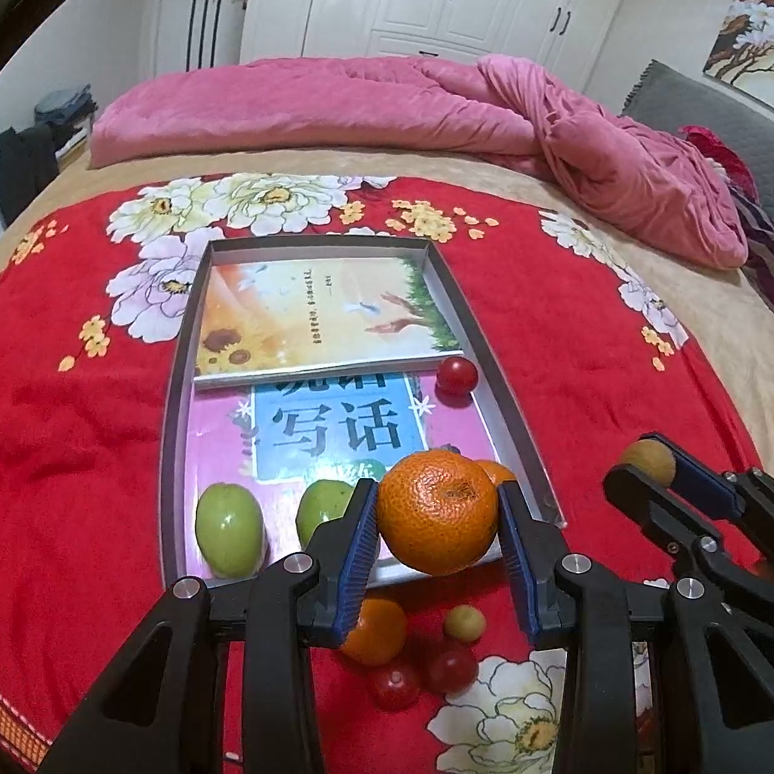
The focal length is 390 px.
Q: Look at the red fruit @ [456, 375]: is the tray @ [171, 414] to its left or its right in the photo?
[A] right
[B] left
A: B
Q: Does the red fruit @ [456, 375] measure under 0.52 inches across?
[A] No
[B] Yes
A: A
